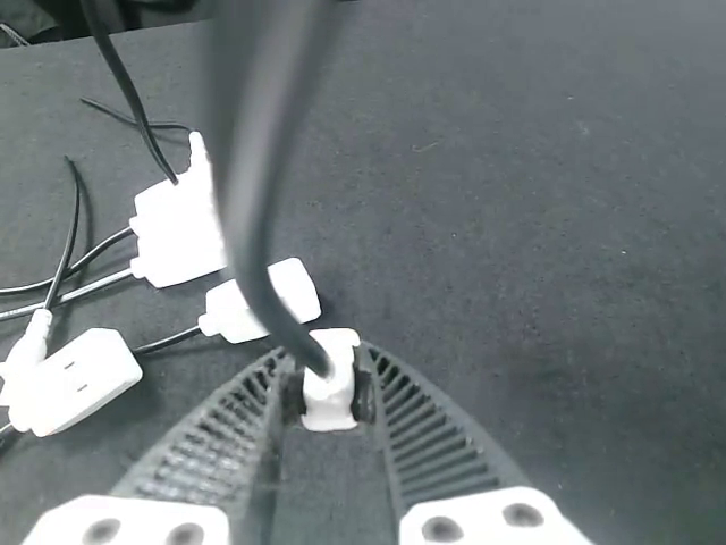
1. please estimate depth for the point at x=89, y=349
It's roughly 0.232 m from the lens.
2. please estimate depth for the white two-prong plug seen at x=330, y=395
It's roughly 0.117 m from the lens.
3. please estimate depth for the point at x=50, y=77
It's roughly 0.365 m from the lens.
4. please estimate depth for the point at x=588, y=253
It's roughly 0.241 m from the lens.
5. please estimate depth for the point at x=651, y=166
It's roughly 0.258 m from the lens.
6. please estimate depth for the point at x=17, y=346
It's roughly 0.249 m from the lens.
